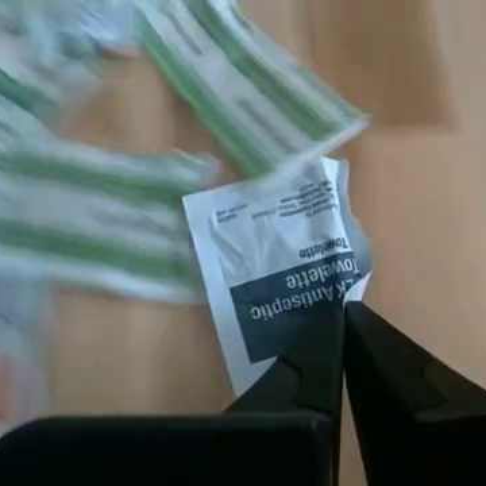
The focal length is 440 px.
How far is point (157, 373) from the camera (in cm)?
10.5
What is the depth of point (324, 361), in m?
0.07
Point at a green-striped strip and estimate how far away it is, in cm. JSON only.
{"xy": [257, 164], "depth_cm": 12.3}
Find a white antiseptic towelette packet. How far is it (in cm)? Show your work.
Pixel: (284, 250)
Endpoints: (208, 295), (370, 251)
Size in the image = √((370 − 208)² + (295 − 251)²) = 168 px
Physical size ≈ 4.4 cm
Distance from the camera = focal length × physical size / size in the image = 440 × 4.4 / 168 = 11.5 cm
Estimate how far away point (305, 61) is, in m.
0.14
